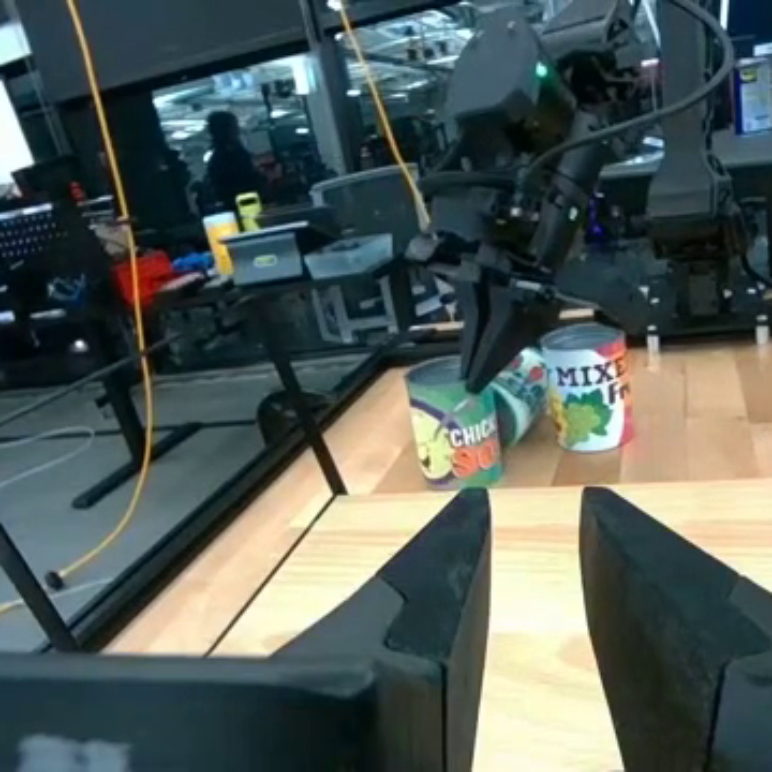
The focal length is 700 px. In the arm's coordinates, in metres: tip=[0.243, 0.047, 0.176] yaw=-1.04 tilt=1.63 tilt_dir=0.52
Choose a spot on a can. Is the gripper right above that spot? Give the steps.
Can: pixel (586, 346)
Going straight down, the gripper lands: below the image
Gap right in the image ≈ 0.064 m
Gap up in the image ≈ 0.402 m
Image right, in the arm's axes = (cos(yaw), sin(yaw)) = (cos(-1.04), sin(-1.04)) = (0.506, -0.862)
Image up, in the arm's axes = (-sin(yaw), cos(yaw)) = (0.862, 0.506)
Move = gap right × image right + gap up × image up = 0.064 × (0.506, -0.862) + 0.402 × (0.862, 0.506) = (0.379, 0.148) m
Goal = tip + move = (0.243, 0.047) + (0.379, 0.148) = (0.622, 0.195) m
Length of the move = √(0.379² + 0.148²) = 0.407 m
Lined up (within 0.02 m)? 0.407 ≥ 0.02, so no
